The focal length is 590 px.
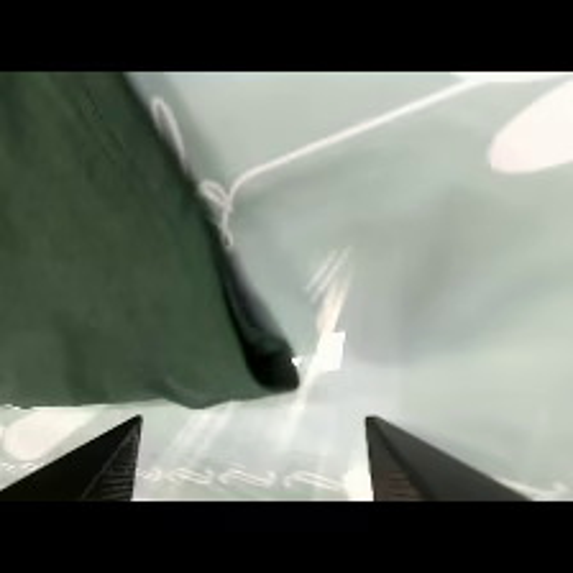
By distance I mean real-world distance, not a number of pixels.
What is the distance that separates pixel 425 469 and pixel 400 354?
0.135 feet

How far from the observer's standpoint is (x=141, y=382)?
0.260 meters

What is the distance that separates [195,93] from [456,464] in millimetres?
119

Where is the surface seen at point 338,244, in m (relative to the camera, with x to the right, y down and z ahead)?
(0.025, -0.021, 0.165)

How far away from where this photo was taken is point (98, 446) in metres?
0.165

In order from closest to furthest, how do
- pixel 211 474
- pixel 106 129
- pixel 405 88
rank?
pixel 405 88 < pixel 106 129 < pixel 211 474

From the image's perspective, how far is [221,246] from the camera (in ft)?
0.615

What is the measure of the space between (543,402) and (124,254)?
0.143m

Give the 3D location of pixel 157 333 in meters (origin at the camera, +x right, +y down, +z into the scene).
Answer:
(-0.036, 0.006, 0.231)

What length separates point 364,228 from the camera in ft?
0.519

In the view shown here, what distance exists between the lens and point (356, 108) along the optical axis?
138mm

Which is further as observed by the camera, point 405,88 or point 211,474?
point 211,474

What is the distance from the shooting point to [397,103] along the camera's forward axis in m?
0.133

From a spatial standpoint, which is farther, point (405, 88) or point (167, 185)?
point (167, 185)

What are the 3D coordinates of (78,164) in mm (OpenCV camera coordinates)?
(-57, -51, 194)

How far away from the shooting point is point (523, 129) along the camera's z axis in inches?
4.90

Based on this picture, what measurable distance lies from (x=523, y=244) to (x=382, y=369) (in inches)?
2.48

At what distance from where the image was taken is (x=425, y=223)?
0.488 ft

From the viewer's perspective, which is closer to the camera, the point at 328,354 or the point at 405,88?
the point at 405,88

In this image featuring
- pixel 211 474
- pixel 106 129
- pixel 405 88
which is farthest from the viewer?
pixel 211 474

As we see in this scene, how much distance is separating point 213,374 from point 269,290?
0.056 m

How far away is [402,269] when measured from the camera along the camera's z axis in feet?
0.527

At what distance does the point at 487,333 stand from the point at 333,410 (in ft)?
0.225
